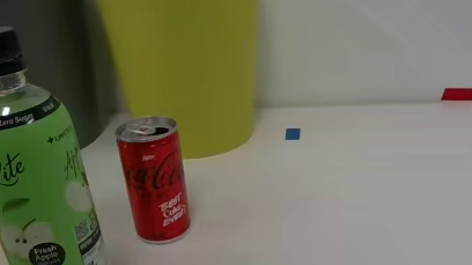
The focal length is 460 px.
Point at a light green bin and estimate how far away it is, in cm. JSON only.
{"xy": [182, 42], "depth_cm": 48.0}
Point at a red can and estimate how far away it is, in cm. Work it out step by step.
Location: (157, 182)
Edge pixels: (144, 118), (163, 241)
Span in pixels = √((163 - 144)² + (241 - 118)²) = 124 px
Actual span ≈ 11.0 cm
Distance from the camera = focal length × actual span / span in pixels = 460 × 11.0 / 124 = 40.8 cm
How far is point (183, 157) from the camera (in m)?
0.559
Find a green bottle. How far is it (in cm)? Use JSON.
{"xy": [42, 211], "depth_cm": 26.4}
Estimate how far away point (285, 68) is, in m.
0.647
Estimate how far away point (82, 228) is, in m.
0.286
